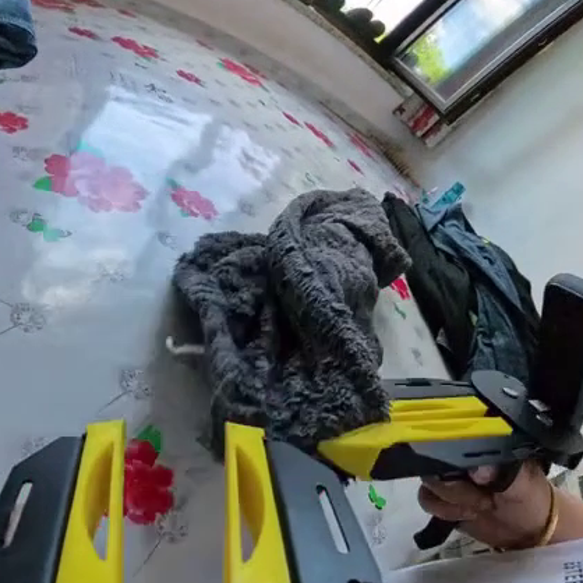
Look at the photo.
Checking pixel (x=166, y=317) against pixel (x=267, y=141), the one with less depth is pixel (x=166, y=317).
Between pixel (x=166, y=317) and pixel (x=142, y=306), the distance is 0.030 m.
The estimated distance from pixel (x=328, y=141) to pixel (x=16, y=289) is 1.432 m.
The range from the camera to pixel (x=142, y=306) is 0.411 m.
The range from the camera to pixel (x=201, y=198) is 0.642 m.
